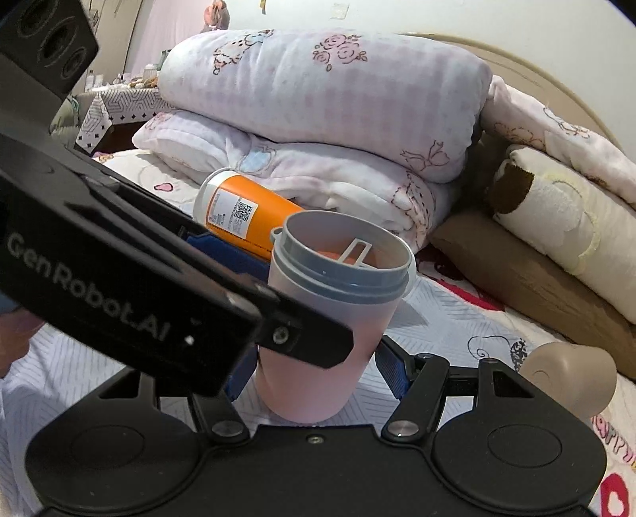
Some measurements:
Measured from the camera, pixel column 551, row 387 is 172 millimeters away.
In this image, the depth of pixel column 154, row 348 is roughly 46 millimeters.
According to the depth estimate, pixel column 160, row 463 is 42 millimeters from the camera.
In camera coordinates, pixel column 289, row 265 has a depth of 105 millimeters.
